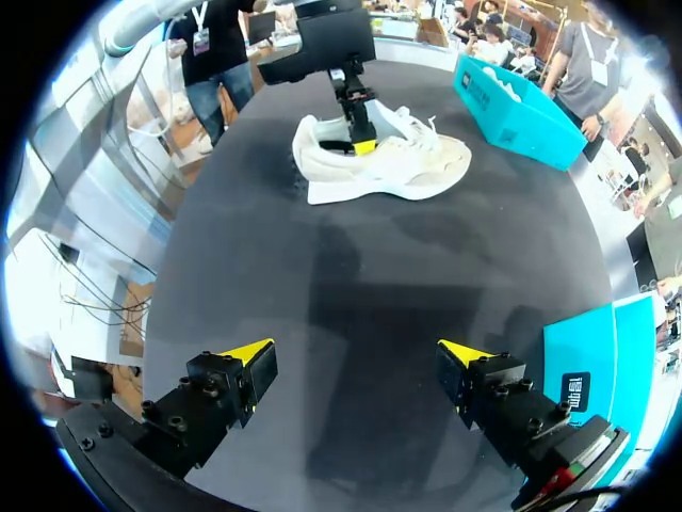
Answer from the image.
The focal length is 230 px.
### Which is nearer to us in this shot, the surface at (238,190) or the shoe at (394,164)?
shoe at (394,164)

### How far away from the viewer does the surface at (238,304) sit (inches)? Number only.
10.5

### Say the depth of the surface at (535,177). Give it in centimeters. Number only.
37.5

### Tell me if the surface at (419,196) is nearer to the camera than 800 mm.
Yes.

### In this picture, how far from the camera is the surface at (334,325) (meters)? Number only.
0.260

